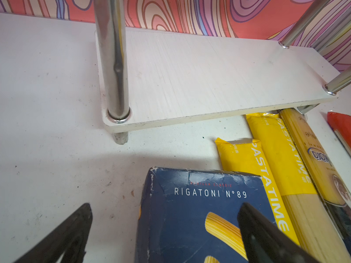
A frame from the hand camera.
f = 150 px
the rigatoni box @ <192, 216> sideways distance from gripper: 2.9 centimetres to the right.
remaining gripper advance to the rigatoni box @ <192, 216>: 3.2 centimetres.
